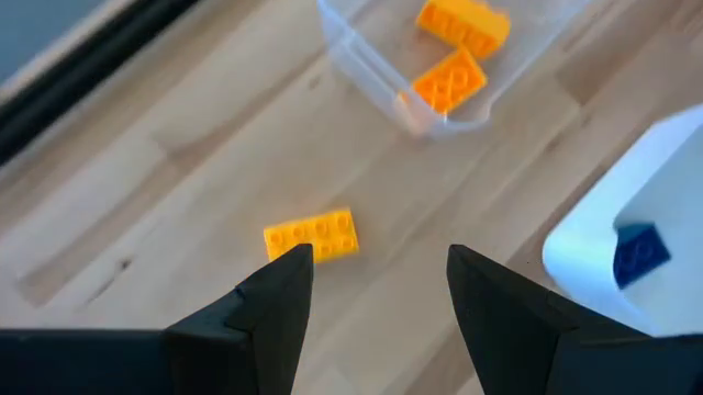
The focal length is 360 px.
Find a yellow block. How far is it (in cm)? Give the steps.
Location: (325, 230)
Opposite edges: (267, 250), (355, 230)
Apparent size = sqrt((355 - 267)^2 + (250 - 230)^2) = 90 px
Actual size: about 6.5 cm
Distance = focal length * actual size / apparent size = 360 * 6.5 / 90 = 26.0 cm
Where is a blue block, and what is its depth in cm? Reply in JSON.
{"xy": [643, 254], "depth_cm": 27.4}
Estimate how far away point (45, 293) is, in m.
0.255
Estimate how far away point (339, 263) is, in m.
0.277
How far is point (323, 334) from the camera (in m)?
0.273
